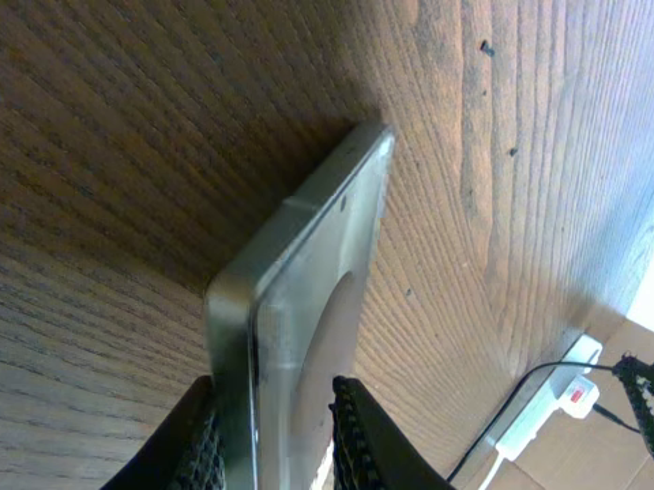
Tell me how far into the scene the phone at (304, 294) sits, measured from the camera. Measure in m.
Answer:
Roughly 0.099 metres from the viewpoint.
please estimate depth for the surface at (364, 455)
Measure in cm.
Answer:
About 7.0 centimetres.
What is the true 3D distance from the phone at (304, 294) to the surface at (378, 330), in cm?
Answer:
Straight line: 10.0 centimetres.
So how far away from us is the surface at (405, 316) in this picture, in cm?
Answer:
Maybe 20.4 centimetres.
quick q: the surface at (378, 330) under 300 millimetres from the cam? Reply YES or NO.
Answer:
YES
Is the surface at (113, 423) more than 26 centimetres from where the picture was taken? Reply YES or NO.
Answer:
NO
